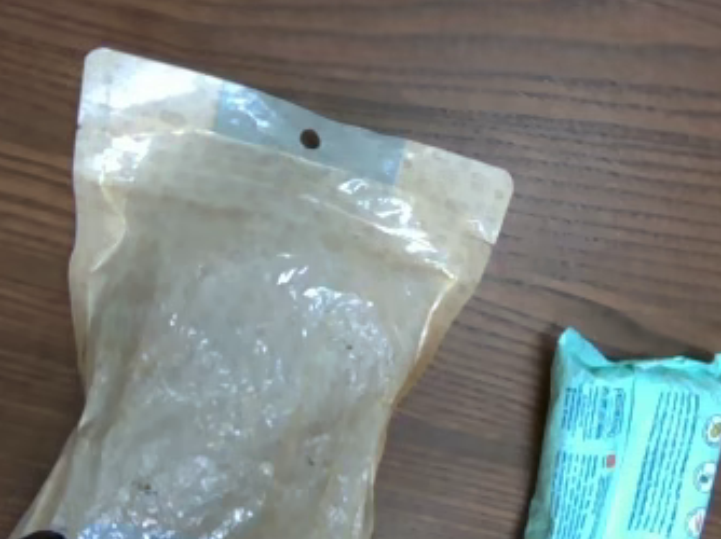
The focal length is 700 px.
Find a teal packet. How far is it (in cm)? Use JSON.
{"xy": [640, 410], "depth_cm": 27.5}
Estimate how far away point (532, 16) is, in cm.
28.6
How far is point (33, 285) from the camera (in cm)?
26.9
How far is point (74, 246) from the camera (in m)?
0.270
